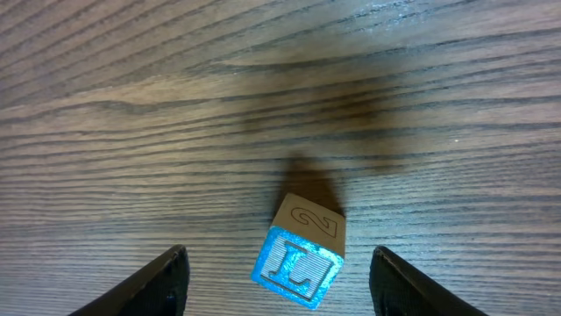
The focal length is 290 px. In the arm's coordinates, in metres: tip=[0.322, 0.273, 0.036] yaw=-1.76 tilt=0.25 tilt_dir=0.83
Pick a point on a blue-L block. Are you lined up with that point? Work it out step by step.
Blue-L block: pixel (296, 268)
Going straight down, the gripper lands at: (284, 240)
Error right in the image ≈ 0.004 m
Error up in the image ≈ -0.011 m
Image right, in the arm's axes = (cos(yaw), sin(yaw)) = (cos(-1.76), sin(-1.76)) = (-0.188, -0.982)
Image up, in the arm's axes = (-sin(yaw), cos(yaw)) = (0.982, -0.188)
Move = error right × image right + error up × image up = 0.004 × (-0.188, -0.982) + (-0.011) × (0.982, -0.188) = (-0.012, -0.002) m
Target = tip + move = (0.322, 0.273) + (-0.012, -0.002) = (0.310, 0.271) m
Distance to move = √((-0.012)² + (-0.002)²) = 0.012 m
Lined up (within 0.02 m)? 0.012 < 0.02, so yes
